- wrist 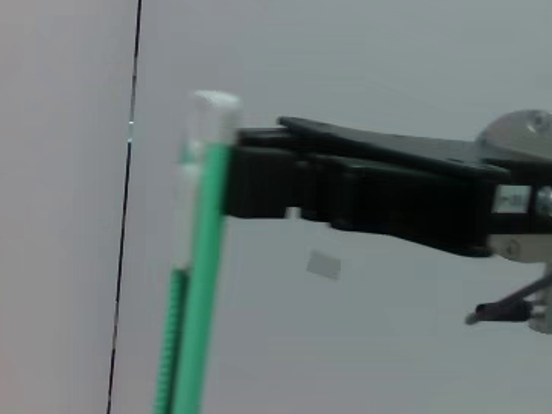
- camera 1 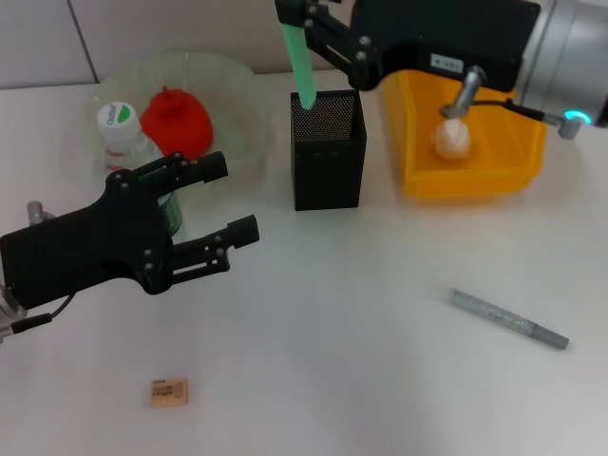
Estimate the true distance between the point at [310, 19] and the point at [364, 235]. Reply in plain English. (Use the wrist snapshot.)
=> Straight line: 206 millimeters.
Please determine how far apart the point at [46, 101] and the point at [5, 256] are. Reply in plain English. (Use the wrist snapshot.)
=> approx 133 millimeters
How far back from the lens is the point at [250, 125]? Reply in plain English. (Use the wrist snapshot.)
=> Looks like 863 millimeters.
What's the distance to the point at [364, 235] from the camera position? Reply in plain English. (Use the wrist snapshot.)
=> 831 millimeters or so.
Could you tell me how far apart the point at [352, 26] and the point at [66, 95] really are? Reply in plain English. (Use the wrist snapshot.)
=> Just about 264 millimeters.
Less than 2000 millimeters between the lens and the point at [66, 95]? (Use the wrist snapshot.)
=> yes
